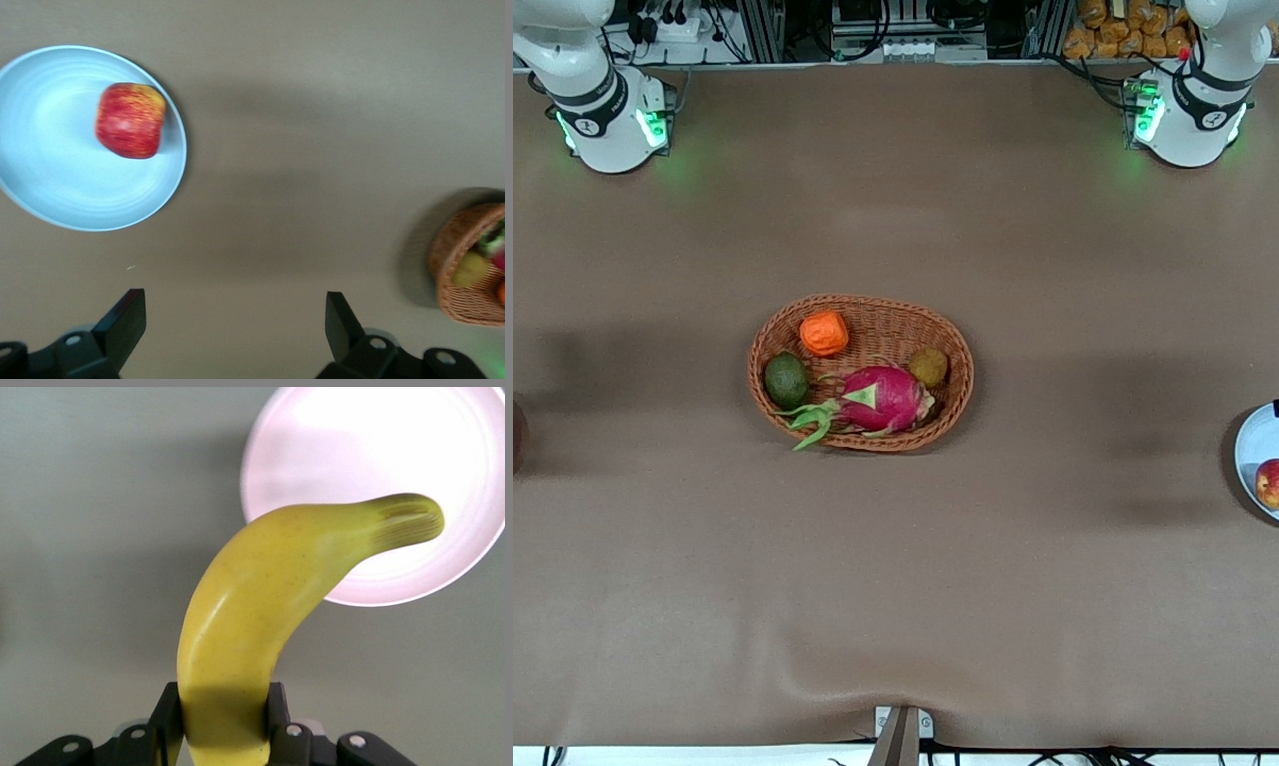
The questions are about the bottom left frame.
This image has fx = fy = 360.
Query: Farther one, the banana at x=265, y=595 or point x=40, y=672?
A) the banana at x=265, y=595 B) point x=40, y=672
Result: B
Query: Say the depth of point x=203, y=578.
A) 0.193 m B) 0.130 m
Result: B
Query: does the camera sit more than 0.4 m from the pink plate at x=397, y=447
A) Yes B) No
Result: B
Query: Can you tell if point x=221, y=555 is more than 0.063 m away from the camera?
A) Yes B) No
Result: A
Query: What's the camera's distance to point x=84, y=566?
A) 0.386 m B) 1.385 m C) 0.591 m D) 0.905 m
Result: A
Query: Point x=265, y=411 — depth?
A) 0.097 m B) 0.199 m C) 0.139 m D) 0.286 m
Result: D
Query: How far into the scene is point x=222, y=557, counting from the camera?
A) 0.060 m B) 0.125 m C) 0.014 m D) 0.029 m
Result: B
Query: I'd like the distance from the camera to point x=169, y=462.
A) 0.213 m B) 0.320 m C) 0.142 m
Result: B
